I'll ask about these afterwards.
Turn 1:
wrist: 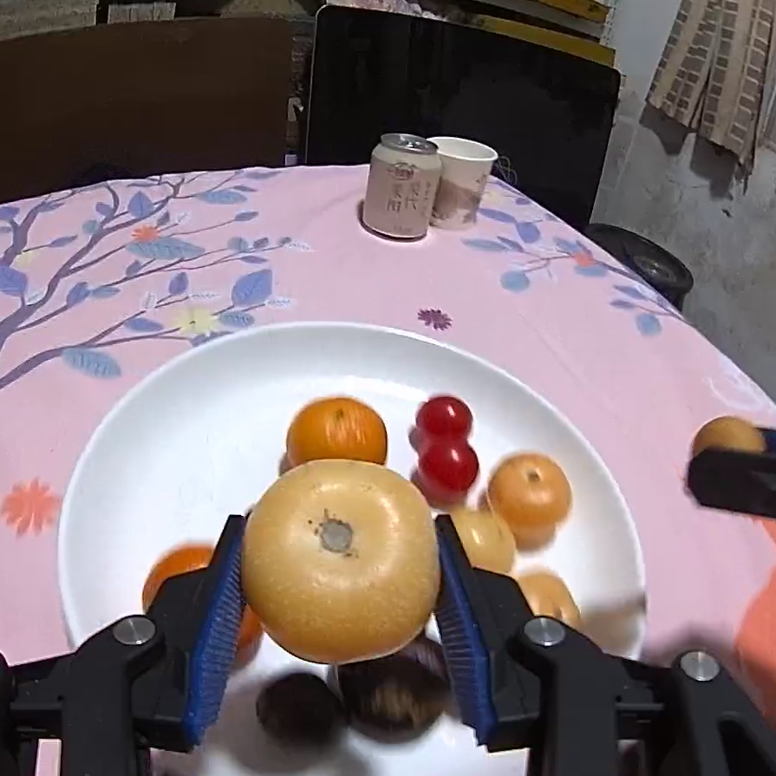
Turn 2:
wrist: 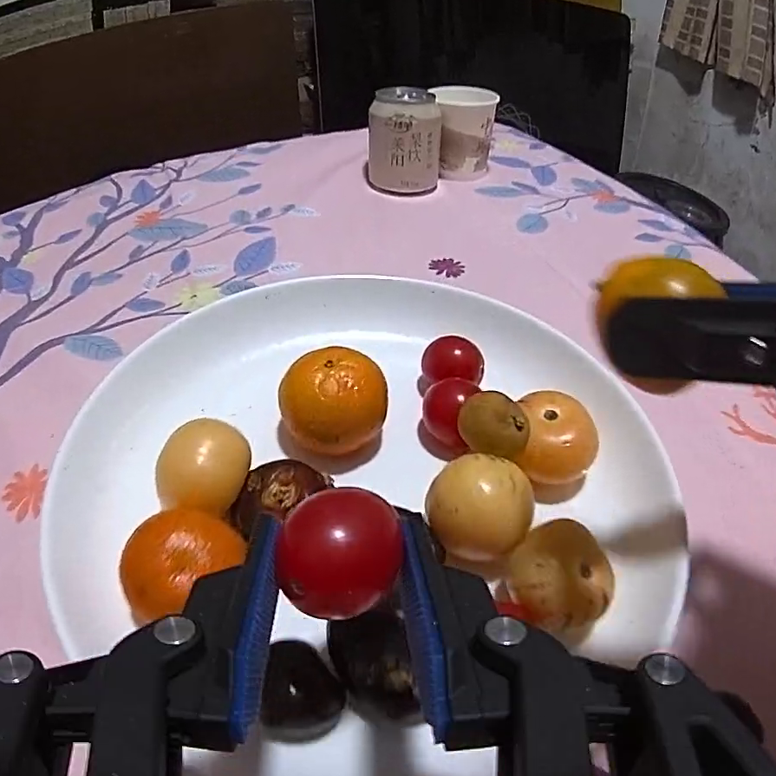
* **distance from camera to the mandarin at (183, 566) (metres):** 0.158
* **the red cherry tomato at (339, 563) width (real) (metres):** 0.027
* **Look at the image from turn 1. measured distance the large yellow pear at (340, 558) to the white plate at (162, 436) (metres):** 0.177
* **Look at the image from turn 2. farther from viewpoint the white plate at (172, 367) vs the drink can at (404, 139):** drink can
